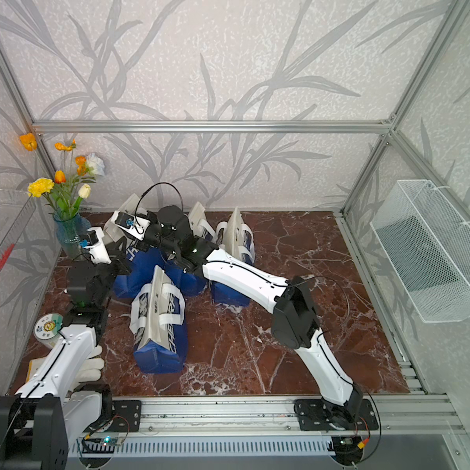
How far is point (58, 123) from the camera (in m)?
0.957
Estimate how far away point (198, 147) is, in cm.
104.7
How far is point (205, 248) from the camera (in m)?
0.665
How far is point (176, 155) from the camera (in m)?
1.076
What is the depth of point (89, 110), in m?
0.938
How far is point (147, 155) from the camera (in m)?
1.073
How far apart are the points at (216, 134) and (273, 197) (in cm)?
39.2
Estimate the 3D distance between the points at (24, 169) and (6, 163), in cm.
8.8
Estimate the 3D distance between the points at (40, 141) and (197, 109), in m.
0.547
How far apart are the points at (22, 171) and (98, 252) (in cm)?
49.4
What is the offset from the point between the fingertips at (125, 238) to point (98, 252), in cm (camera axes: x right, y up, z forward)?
-4.1, -3.2, -10.4
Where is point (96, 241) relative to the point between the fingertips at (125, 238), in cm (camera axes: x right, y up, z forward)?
-4.3, -0.6, -11.0
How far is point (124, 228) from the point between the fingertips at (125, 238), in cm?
13.1
